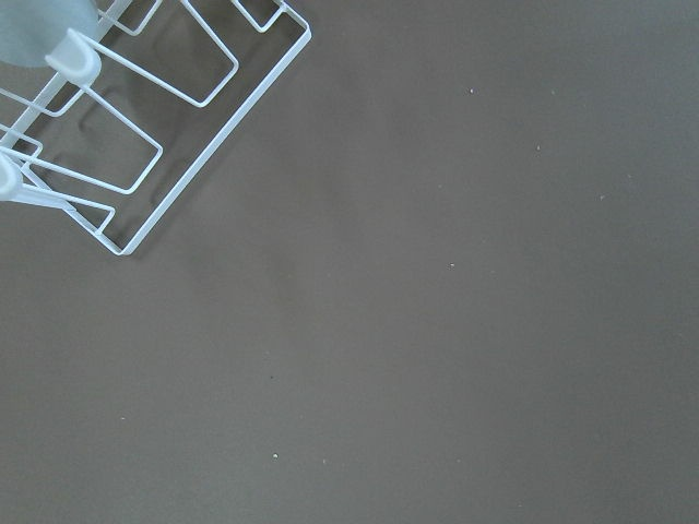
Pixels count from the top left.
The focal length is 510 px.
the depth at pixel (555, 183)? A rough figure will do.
About 15 inches.
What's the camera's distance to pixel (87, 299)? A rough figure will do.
About 16 inches.
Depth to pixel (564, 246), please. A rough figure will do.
About 15 inches.
